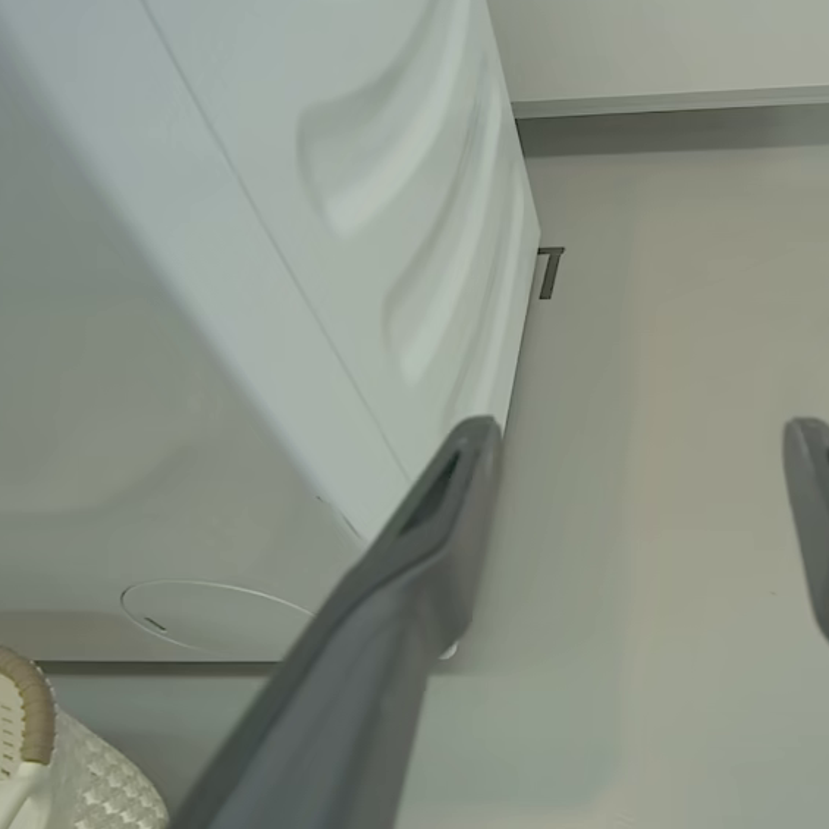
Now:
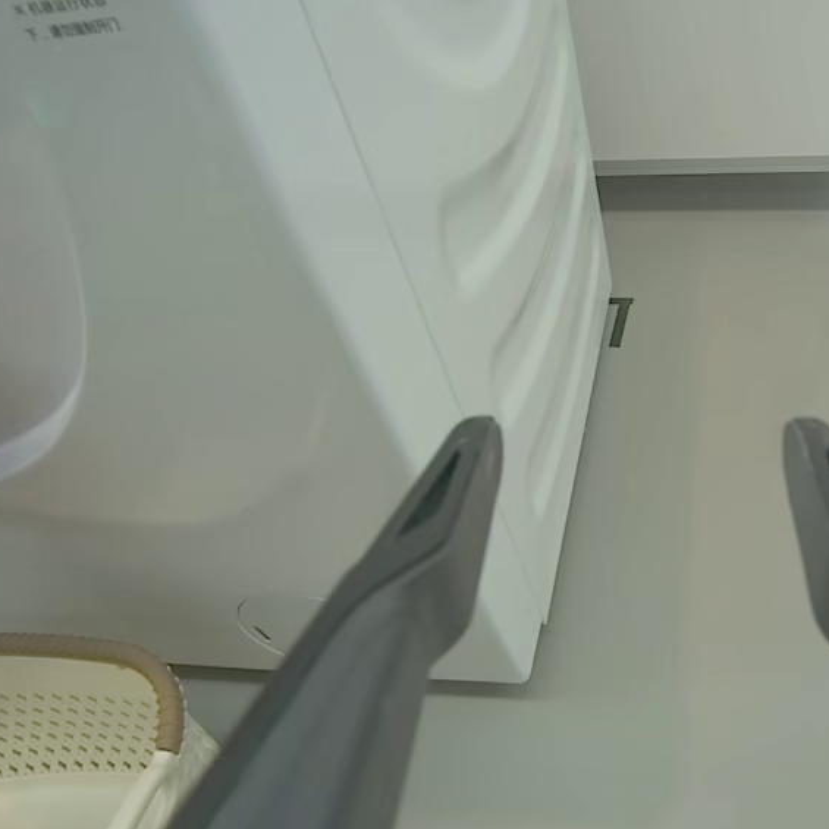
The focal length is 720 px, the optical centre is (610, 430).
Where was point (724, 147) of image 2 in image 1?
[652, 81]
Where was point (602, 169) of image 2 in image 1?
[522, 110]
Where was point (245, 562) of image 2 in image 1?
[115, 550]
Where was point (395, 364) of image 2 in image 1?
[245, 313]
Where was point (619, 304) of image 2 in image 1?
[549, 254]
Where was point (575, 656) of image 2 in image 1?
[507, 628]
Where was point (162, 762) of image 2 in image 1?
[27, 773]
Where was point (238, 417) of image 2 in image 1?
[64, 384]
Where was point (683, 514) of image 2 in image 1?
[618, 471]
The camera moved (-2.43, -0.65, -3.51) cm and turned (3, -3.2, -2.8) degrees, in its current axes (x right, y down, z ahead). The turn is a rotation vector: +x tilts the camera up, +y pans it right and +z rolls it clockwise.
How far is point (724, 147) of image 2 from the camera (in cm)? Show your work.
Same point in image 1: (652, 81)
Lens distortion: small
With the camera's turn undone = (652, 81) rotated by (-3, 3.2, 2.8) degrees = (707, 128)
Parallax in y = 128 - 147 = -19 px
Pixels from centre = 128 - 430 = -302 px
Depth = (focal length * move down - pixels from centre * move ahead) / parallax = (720 * (-0.65) - (-302) * (-3.51)) / (-19) = (-468 - 1060.02) / (-19) = -1528.02 / (-19) = 80.4 cm
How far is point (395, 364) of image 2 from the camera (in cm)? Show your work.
Same point in image 1: (245, 313)
Lens distortion: small
With the camera's turn undone = (245, 313) rotated by (-3, 3.2, 2.8) degrees = (302, 338)
Parallax in x = 302 - 395 = -93 px
Pixels from centre = 302 - 610 = -308 px
Depth = (focal length * move right - pixels from centre * move ahead) / parallax = (720 * (-2.43) - (-308) * (-3.51)) / (-93) = (-1749.6 - 1081.08) / (-93) = -2830.68 / (-93) = 30.4 cm
